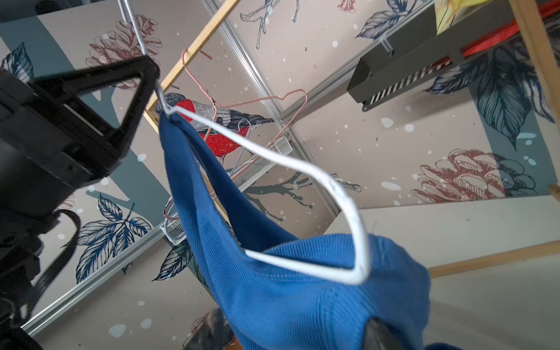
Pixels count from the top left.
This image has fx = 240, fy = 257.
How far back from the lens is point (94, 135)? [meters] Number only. 0.178
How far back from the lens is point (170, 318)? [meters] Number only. 0.656
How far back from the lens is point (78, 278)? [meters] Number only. 0.582
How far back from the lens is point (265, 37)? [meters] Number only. 0.800
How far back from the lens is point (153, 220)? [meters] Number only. 0.679
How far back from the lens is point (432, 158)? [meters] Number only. 0.640
